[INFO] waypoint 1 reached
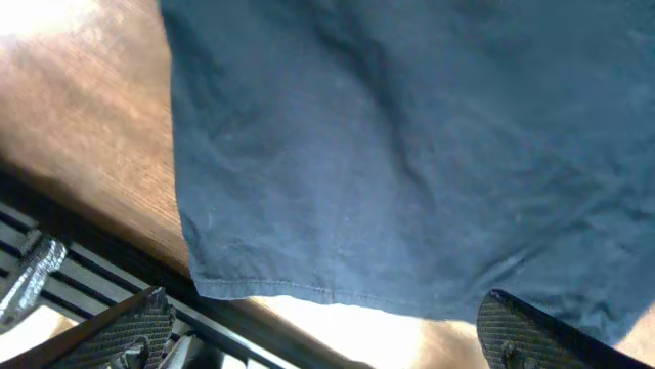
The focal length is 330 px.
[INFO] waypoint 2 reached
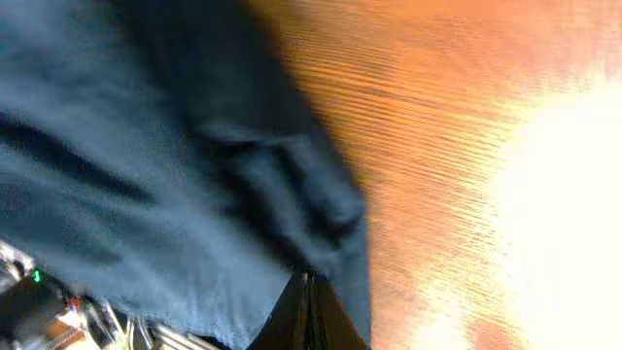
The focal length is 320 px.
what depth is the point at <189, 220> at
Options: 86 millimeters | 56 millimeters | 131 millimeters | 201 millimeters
201 millimeters
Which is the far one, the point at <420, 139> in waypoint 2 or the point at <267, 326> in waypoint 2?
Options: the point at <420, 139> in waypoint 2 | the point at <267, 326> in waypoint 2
the point at <420, 139> in waypoint 2
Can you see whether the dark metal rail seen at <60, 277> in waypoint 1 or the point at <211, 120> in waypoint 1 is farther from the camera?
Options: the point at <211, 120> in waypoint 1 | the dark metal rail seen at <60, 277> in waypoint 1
the dark metal rail seen at <60, 277> in waypoint 1
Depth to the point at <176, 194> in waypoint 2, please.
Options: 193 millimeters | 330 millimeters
193 millimeters
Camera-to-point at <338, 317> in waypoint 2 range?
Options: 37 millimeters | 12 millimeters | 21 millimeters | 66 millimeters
66 millimeters
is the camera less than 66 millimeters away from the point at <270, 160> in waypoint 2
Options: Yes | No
No
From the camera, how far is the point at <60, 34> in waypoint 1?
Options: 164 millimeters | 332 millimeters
164 millimeters
